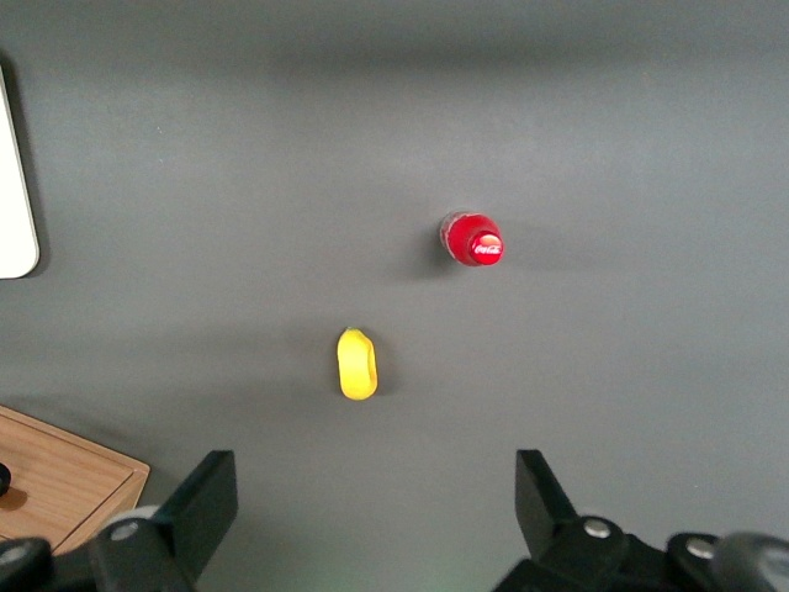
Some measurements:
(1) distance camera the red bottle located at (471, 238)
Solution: 45.2 cm
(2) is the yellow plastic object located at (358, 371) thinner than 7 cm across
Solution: Yes
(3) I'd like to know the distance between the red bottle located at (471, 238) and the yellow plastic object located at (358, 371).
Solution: 20.6 cm
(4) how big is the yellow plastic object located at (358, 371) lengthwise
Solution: 8.3 cm
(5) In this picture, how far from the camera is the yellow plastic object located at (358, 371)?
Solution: 55.2 cm
